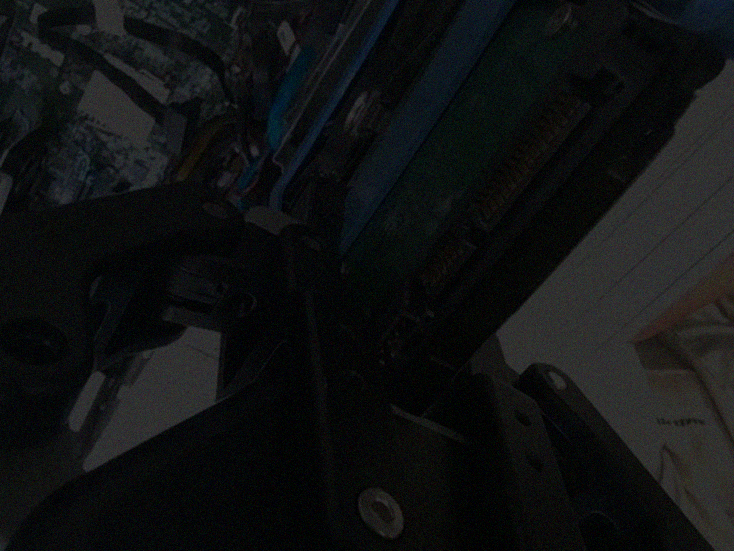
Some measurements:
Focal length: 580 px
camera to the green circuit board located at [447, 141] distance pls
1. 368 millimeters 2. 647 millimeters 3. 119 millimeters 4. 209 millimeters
3
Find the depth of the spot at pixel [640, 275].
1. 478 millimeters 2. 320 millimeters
1
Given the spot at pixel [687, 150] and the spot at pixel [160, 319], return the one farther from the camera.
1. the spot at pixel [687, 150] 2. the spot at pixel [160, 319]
1
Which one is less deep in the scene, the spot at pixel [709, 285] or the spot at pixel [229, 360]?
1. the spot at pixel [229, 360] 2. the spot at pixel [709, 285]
1
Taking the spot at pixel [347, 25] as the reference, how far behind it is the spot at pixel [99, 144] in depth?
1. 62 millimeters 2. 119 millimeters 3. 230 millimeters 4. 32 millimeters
2
